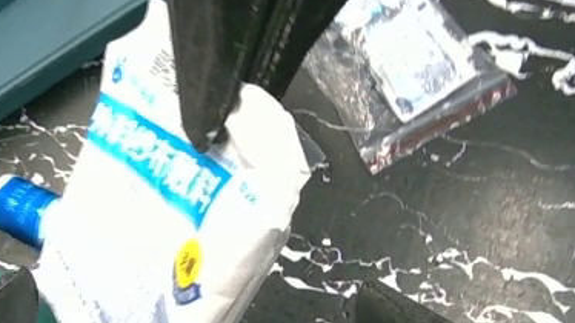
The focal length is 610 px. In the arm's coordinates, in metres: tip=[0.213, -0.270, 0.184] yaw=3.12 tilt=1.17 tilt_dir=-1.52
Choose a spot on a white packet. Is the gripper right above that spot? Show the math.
White packet: at (168, 236)
Where the gripper would land: (192, 294)
Offset right in the picture ~ -0.006 m
Offset up in the picture ~ 0.015 m
Picture right, in the arm's axes = (cos(yaw), sin(yaw)) = (cos(3.12), sin(3.12)) = (-1.000, 0.022)
Picture up, in the arm's axes = (-sin(yaw), cos(yaw)) = (-0.022, -1.000)
Move = offset right * picture right + offset up * picture up = -0.006 * (-1.000, 0.022) + 0.015 * (-0.022, -1.000) = (0.006, -0.015) m
Target = tip + move = (0.213, -0.270) + (0.006, -0.015) = (0.219, -0.285) m
Length of the move = sqrt(0.006**2 + (-0.015)**2) = 0.016 m
Lined up (within 0.02 m)? 0.016 < 0.02, so yes
